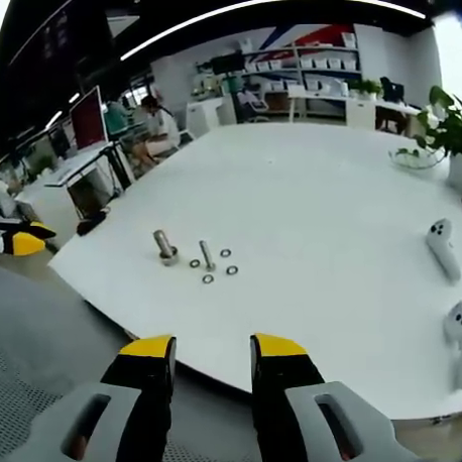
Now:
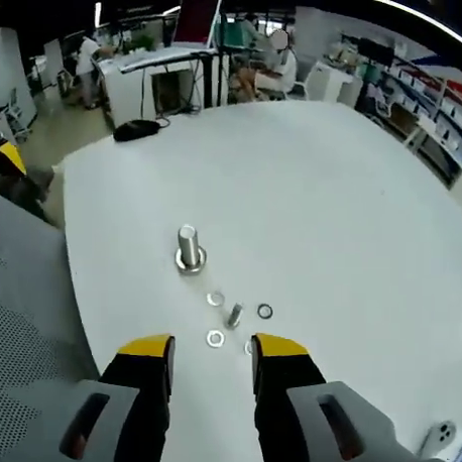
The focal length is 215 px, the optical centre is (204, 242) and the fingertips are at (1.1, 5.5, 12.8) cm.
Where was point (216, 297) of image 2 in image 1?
[194, 263]
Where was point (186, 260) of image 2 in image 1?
[165, 254]
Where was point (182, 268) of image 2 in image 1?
[164, 261]
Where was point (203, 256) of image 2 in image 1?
[173, 249]
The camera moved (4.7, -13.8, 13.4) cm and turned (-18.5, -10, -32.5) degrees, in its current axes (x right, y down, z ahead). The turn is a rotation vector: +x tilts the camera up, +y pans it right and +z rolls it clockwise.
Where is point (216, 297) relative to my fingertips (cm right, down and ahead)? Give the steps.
Match in image 1: (194, 263)
Lens distortion: small
Corrected for the turn = (194, 263) rotated by (18.5, 10, 32.5) degrees = (240, 198)
Shift in y = 198 − 297 = -99 px
Pixels from centre = 198 − 242 = -44 px
Depth = (focal length × move down − pixels from centre × move ahead) ÷ shift = (215 × (-13.8) − (-44) × 13.4) ÷ (-99) = (-2967 − (-589.6)) ÷ (-99) = -2377.4 ÷ (-99) = 24.0 cm
Right of the camera ≈ 1.3 cm
Down from the camera ≈ 6.3 cm
Offset = (right, down, depth) − fingertips = (1.3, 6.3, 24.0) − (1.1, 5.5, 12.8) = (0.2, 0.8, 11.2) cm
Between the fingers? no
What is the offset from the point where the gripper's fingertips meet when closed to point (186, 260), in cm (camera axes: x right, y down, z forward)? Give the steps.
Match in image 1: (165, 254)
Lens distortion: small
Corrected for the turn = (165, 254) rotated by (18.5, 10, 32.5) degrees = (220, 174)
Shift in y = 174 − 260 = -86 px
Pixels from centre = 174 − 242 = -68 px
Depth = (focal length × move down − pixels from centre × move ahead) ÷ shift = (215 × (-13.8) − (-68) × 13.4) ÷ (-86) = (-2967 − (-911.2)) ÷ (-86) = -2055.8 ÷ (-86) = 23.9 cm
Right of the camera = (x − centre x) × depth ÷ focal length = (186 − 204) × 23.9 ÷ 215 = -2.0 cm
Down from the camera = (y − centre y) × depth ÷ focal length = (260 − 242) × 23.9 ÷ 215 = 2.0 cm
Offset = (right, down, depth) − fingertips = (-2.0, 2.0, 23.9) − (1.1, 5.5, 12.8) = (-3.1, -3.5, 11.1) cm
Between the fingers? no
